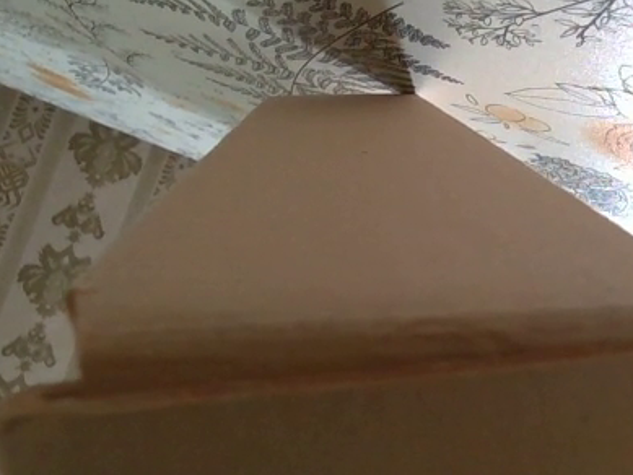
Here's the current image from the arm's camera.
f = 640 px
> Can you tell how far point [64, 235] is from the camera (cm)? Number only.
65
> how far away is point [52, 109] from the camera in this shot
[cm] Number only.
64
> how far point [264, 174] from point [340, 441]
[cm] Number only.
5
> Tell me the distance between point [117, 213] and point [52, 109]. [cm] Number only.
11
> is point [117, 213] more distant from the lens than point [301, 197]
yes
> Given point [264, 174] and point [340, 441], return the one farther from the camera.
point [264, 174]
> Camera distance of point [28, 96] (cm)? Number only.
63
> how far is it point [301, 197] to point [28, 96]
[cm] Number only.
63
